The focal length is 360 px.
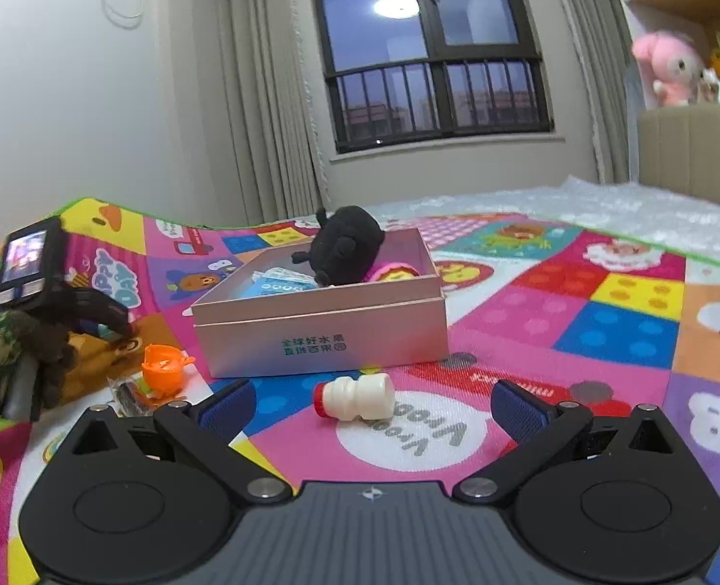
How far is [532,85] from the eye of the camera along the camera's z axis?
1795mm

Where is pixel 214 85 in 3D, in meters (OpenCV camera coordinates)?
(-0.863, -1.213, 1.746)

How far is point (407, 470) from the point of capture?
162mm

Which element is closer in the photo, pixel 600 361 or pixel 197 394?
pixel 600 361

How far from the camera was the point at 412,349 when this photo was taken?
25.7cm

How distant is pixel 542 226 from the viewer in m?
0.581

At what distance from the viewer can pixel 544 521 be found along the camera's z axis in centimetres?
4.2

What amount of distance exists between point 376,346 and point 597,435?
0.636ft

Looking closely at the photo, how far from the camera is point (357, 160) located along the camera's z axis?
205.3cm

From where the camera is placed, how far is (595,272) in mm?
351

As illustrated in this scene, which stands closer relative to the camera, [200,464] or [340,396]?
[200,464]

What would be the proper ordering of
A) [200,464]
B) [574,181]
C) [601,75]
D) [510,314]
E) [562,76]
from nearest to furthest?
[200,464] < [510,314] < [574,181] < [601,75] < [562,76]

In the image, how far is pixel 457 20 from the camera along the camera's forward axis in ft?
5.693

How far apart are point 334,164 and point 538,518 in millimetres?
2197

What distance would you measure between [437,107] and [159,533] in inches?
89.81

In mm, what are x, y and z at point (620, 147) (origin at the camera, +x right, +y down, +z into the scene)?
(1524, -865, 1584)

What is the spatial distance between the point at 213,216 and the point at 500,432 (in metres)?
1.770

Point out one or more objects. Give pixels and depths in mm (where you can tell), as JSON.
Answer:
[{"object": "pink box", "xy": [319, 325], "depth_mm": 256}, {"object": "black plush", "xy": [345, 245], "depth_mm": 346}, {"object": "colourful play mat", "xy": [585, 318], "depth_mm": 263}, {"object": "red cap", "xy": [319, 400], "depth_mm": 200}, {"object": "orange cup", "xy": [164, 364], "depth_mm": 269}, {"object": "white bubbly sheet", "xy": [633, 202]}]
